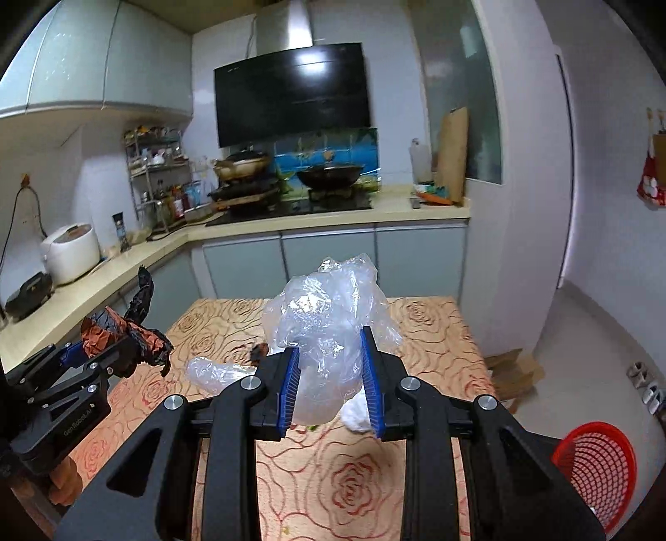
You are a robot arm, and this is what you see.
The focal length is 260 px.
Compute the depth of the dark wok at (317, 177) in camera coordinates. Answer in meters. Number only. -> 1.005
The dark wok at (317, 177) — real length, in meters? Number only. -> 0.265
